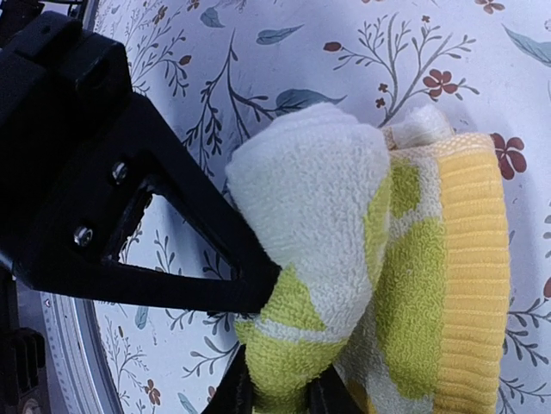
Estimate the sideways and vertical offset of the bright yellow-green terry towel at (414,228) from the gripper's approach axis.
right: 4 centimetres and up: 5 centimetres

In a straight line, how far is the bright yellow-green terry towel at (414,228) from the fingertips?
roughly 6 centimetres

